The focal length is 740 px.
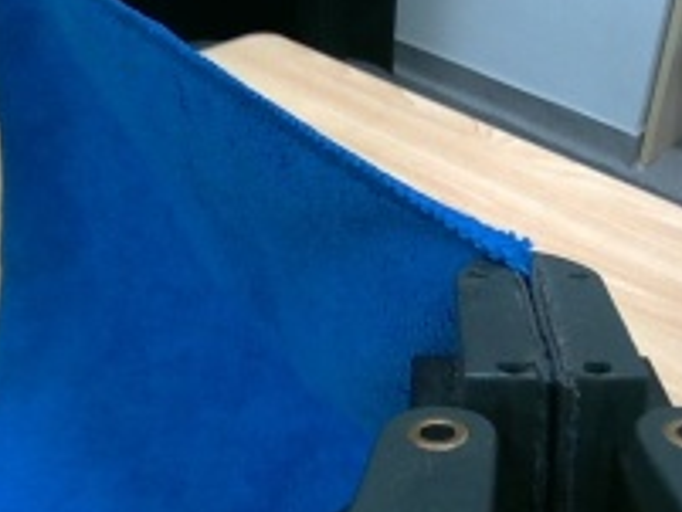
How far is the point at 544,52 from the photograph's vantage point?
1.69 metres

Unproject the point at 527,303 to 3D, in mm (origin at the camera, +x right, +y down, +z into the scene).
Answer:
(24, 6, 93)

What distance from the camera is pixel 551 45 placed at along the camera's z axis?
5.473 feet

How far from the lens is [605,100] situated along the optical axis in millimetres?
1627

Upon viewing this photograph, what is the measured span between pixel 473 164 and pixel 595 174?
94 mm

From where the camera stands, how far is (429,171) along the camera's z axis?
1.821 ft

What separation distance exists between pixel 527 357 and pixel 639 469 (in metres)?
0.02

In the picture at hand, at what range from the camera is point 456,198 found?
524 mm

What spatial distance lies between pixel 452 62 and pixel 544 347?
6.246 feet

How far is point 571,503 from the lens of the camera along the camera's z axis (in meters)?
0.07

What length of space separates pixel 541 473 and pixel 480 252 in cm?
4.6

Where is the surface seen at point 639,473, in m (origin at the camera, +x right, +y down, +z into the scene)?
(0.028, 0.020, 0.064)

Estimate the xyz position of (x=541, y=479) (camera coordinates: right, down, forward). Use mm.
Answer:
(22, 24, 77)

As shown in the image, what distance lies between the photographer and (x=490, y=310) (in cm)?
9.1

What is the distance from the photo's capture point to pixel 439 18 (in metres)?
1.88

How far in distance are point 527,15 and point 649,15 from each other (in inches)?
12.11

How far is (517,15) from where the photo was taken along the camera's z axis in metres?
1.70

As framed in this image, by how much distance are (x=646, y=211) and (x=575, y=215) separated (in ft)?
0.18
